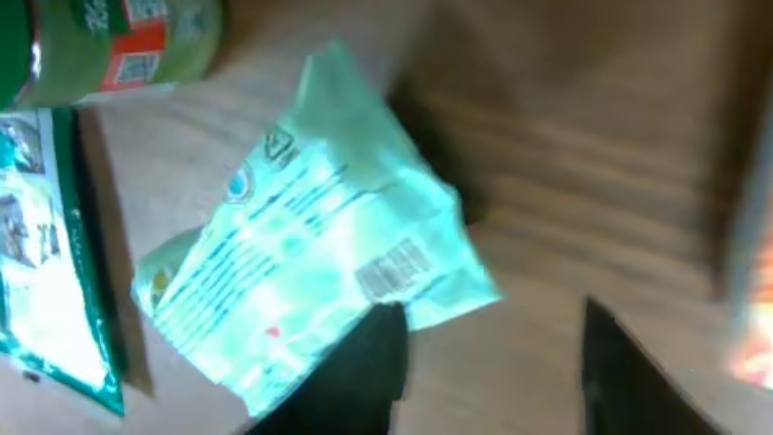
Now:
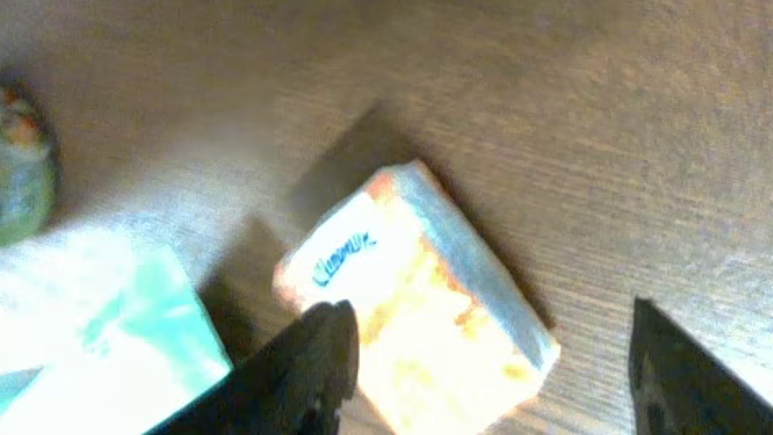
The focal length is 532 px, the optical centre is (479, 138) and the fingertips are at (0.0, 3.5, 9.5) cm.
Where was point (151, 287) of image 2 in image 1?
[327, 78]
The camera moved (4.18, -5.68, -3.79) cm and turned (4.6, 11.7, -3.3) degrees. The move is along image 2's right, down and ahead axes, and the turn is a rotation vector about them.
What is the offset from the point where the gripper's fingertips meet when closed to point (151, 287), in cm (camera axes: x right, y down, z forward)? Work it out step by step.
Match in image 1: (327, 78)
Lens distortion: small
Without the rotation = (327, 78) rotated by (-4.6, -11.7, 3.3) degrees = (205, 105)
Parallax in y = 105 − 287 = -182 px
Pixels from centre = 105 − 138 = -33 px
Depth = (focal length × move down − pixels from centre × move ahead) ÷ parallax = (532 × (-5.68) − (-33) × (-3.79)) ÷ (-182) = (-3021.76 − 125.07) ÷ (-182) = -3146.83 ÷ (-182) = 17.3 cm
Right of the camera = (x − centre x) × depth ÷ focal length = (151 − 479) × 17.3 ÷ 532 = -10.7 cm
Down from the camera = (y − centre y) × depth ÷ focal length = (287 − 138) × 17.3 ÷ 532 = 4.8 cm
Offset = (right, down, depth) − fingertips = (-10.7, 4.8, 17.3) − (0.0, 3.5, 9.5) = (-10.7, 1.3, 7.8) cm
Between the fingers? no
